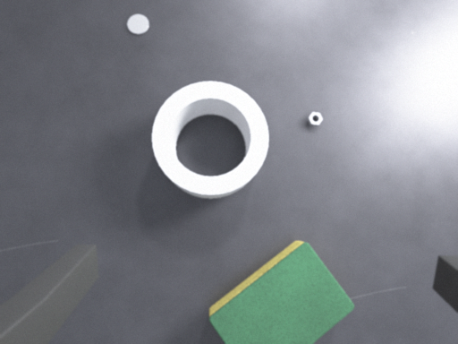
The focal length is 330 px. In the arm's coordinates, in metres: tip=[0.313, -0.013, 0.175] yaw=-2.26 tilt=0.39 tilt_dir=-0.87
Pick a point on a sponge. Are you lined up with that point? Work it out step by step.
Sponge: pixel (283, 302)
Where the gripper would land: (226, 236)
Gap right in the image ≈ 0.051 m
Gap up in the image ≈ -0.057 m
Image right, in the arm's axes = (cos(yaw), sin(yaw)) = (cos(-2.26), sin(-2.26)) = (-0.636, -0.772)
Image up, in the arm's axes = (-sin(yaw), cos(yaw)) = (0.772, -0.636)
Move = gap right × image right + gap up × image up = 0.051 × (-0.636, -0.772) + (-0.057) × (0.772, -0.636) = (-0.076, -0.003) m
New position = tip + move = (0.313, -0.013) + (-0.076, -0.003) = (0.237, -0.016) m
Length of the move = √((-0.076)² + (-0.003)²) = 0.076 m
Lined up (within 0.02 m)? 0.076 ≥ 0.02, so no
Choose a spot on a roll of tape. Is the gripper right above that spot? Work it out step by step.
Roll of tape: pixel (208, 104)
Where the gripper would land: (226, 236)
Gap right in the image ≈ -0.023 m
Gap up in the image ≈ 0.130 m
Image right, in the arm's axes = (cos(yaw), sin(yaw)) = (cos(-2.26), sin(-2.26)) = (-0.636, -0.772)
Image up, in the arm's axes = (-sin(yaw), cos(yaw)) = (0.772, -0.636)
Move = gap right × image right + gap up × image up = -0.023 × (-0.636, -0.772) + 0.130 × (0.772, -0.636) = (0.115, -0.065) m
New position = tip + move = (0.313, -0.013) + (0.115, -0.065) = (0.428, -0.078) m
Length of the move = √(0.115² + (-0.065)²) = 0.132 m
Lined up (within 0.02 m)? 0.132 ≥ 0.02, so no
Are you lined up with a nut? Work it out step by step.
Nut: pixel (318, 117)
Where the gripper would land: (226, 236)
Gap right in the image ≈ 0.097 m
Gap up in the image ≈ 0.131 m
Image right, in the arm's axes = (cos(yaw), sin(yaw)) = (cos(-2.26), sin(-2.26)) = (-0.636, -0.772)
Image up, in the arm's axes = (-sin(yaw), cos(yaw)) = (0.772, -0.636)
Move = gap right × image right + gap up × image up = 0.097 × (-0.636, -0.772) + 0.131 × (0.772, -0.636) = (0.039, -0.158) m
New position = tip + move = (0.313, -0.013) + (0.039, -0.158) = (0.352, -0.171) m
Length of the move = √(0.039² + (-0.158)²) = 0.163 m
Lined up (within 0.02 m)? 0.163 ≥ 0.02, so no
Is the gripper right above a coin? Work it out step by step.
Coin: pixel (138, 24)
Where the gripper would land: (226, 236)
Gap right in the image ≈ -0.106 m
Gap up in the image ≈ 0.230 m
Image right, in the arm's axes = (cos(yaw), sin(yaw)) = (cos(-2.26), sin(-2.26)) = (-0.636, -0.772)
Image up, in the arm's axes = (-sin(yaw), cos(yaw)) = (0.772, -0.636)
Move = gap right × image right + gap up × image up = -0.106 × (-0.636, -0.772) + 0.230 × (0.772, -0.636) = (0.245, -0.064) m
New position = tip + move = (0.313, -0.013) + (0.245, -0.064) = (0.558, -0.077) m
Length of the move = √(0.245² + (-0.064)²) = 0.253 m
Lined up (within 0.02 m)? 0.253 ≥ 0.02, so no
